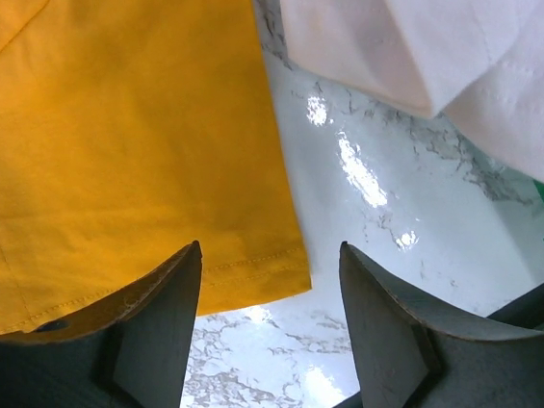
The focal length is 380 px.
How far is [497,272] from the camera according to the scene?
17.4cm

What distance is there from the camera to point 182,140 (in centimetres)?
15.5

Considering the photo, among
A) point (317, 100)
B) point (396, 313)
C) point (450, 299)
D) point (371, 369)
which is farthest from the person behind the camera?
point (450, 299)

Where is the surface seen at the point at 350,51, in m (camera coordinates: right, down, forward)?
(0.022, -0.042, 0.102)

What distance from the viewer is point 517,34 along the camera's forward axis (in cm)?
7.4

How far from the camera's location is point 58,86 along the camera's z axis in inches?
5.81

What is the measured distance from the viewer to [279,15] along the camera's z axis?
0.470 ft

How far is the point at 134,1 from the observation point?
13.8 centimetres

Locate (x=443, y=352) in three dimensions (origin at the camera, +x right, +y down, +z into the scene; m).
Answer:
(0.027, 0.023, 0.059)

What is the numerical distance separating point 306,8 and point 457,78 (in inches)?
2.05

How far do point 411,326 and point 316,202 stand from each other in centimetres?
9.5

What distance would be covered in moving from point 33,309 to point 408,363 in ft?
0.53

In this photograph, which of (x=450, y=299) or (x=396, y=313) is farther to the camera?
(x=450, y=299)

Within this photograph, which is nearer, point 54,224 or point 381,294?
point 381,294

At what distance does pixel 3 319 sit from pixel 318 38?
0.17 meters

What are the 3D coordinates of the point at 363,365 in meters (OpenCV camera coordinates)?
(0.027, 0.048, 0.112)

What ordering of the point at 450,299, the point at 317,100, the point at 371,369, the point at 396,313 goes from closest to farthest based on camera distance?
the point at 396,313 → the point at 371,369 → the point at 317,100 → the point at 450,299

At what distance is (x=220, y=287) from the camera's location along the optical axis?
0.17m

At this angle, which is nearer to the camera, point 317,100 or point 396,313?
point 396,313

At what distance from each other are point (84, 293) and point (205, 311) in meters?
0.06

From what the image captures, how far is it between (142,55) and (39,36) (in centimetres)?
3.9

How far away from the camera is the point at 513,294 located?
177 millimetres

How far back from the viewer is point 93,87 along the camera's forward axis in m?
0.15
